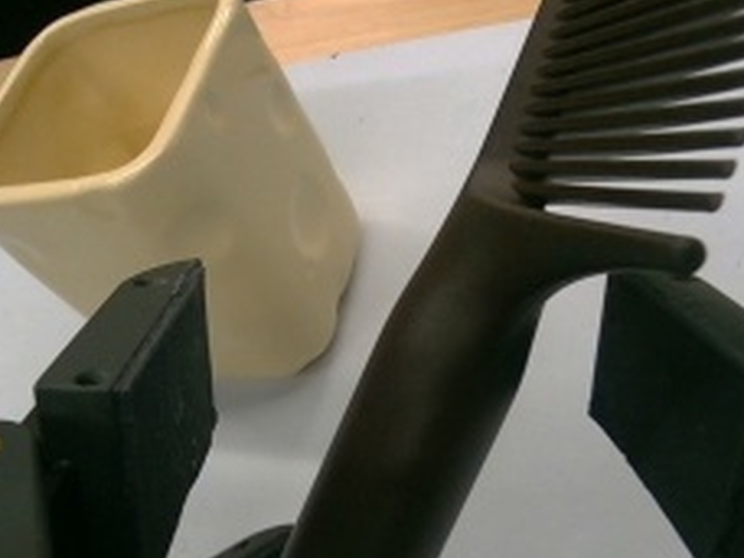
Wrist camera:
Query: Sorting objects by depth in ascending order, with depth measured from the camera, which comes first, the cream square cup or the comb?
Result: the comb
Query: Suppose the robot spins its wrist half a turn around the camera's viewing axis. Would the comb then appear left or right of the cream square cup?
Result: left
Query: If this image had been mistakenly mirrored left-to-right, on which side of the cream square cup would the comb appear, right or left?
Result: left
